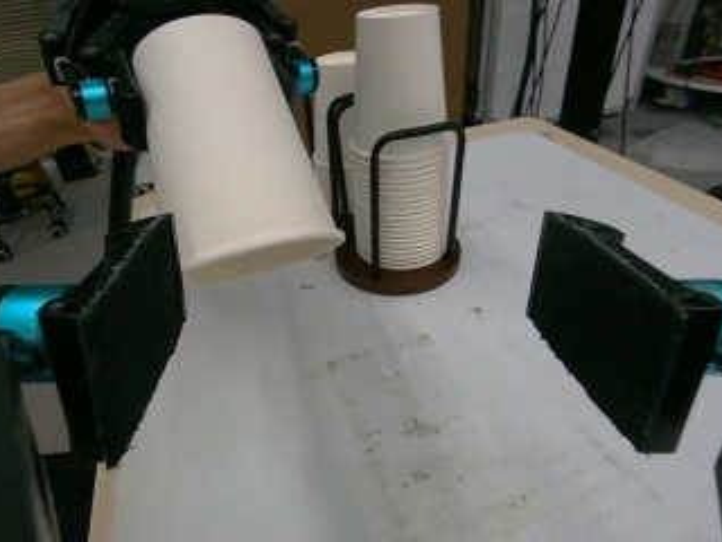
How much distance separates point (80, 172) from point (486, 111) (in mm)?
2071

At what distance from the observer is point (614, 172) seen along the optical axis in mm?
550

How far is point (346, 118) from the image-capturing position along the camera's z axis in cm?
40.1

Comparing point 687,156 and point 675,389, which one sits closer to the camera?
point 675,389

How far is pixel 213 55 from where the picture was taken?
0.559ft

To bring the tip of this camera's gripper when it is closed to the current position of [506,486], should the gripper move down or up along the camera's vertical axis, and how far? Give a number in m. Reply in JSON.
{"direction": "down", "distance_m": 0.104}

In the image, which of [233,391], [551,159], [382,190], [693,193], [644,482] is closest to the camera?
[644,482]

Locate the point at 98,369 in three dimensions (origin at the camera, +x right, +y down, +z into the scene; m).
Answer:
(-0.037, 0.014, 0.066)

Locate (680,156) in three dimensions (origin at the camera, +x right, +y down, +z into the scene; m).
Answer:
(1.284, -0.461, 2.088)

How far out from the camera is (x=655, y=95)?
261.3 cm

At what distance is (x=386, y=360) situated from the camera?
13.12 inches

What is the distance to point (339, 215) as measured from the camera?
1.505 ft

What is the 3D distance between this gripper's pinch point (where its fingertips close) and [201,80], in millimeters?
106

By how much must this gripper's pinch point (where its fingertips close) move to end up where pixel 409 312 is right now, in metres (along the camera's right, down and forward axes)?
(0.037, 0.025, 0.261)

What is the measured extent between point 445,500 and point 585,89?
1.41m

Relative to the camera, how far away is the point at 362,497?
253 mm

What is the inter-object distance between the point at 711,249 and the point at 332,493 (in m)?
0.36

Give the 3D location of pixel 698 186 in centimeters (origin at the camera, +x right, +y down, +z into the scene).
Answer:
(121.7, -30.7, 188.0)

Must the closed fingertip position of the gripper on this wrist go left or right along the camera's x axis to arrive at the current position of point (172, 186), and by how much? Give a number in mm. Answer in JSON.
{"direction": "left", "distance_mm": 64}

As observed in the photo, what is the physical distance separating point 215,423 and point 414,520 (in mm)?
130

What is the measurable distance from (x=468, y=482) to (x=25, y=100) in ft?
1.14

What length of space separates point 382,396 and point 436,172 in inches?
6.44

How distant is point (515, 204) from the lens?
500mm

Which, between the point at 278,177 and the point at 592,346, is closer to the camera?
the point at 592,346

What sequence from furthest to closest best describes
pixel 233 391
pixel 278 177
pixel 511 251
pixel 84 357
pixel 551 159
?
pixel 551 159, pixel 511 251, pixel 233 391, pixel 278 177, pixel 84 357

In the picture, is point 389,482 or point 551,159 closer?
point 389,482

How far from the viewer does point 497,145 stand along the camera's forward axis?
62.6 cm
